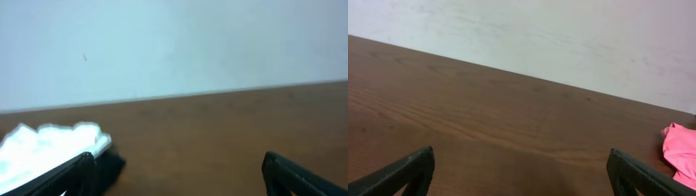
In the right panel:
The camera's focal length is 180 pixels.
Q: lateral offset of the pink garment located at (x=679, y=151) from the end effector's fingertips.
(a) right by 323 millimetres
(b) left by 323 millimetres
a
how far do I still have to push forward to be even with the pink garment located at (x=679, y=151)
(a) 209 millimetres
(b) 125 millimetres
a
